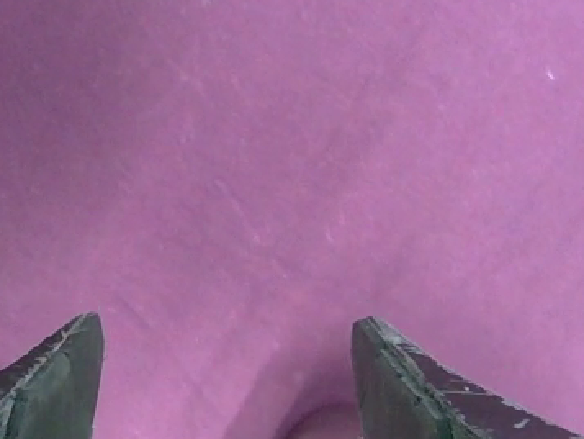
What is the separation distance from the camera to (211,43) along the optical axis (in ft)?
0.753

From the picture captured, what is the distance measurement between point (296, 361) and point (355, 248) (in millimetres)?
52

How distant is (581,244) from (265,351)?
0.160m

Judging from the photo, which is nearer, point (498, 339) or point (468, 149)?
point (468, 149)

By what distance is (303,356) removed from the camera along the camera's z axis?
0.260m

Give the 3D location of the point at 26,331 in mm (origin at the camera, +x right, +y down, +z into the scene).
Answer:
(-94, 40, 216)

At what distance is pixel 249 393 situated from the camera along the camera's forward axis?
0.253 metres

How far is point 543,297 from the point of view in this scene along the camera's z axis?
1.002 feet

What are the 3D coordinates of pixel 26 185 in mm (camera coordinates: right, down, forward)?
(-90, -12, 210)

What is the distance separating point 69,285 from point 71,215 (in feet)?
0.083

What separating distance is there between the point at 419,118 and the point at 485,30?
1.82 inches

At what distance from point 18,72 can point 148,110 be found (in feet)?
0.147

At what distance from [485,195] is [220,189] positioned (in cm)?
11.9

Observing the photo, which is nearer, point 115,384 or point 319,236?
point 115,384

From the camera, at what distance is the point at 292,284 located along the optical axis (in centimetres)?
25.4

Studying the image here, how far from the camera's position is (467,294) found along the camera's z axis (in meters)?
0.288

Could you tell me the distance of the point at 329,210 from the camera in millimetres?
256

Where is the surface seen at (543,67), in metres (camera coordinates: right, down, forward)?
(0.107, -0.064, 0.288)

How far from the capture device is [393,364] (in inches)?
4.45

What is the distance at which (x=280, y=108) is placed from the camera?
24.3 centimetres

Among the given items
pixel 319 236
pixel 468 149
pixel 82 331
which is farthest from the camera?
pixel 468 149

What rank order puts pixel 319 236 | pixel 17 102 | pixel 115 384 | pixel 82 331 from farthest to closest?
pixel 319 236, pixel 115 384, pixel 17 102, pixel 82 331

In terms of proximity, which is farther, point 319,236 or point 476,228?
point 476,228
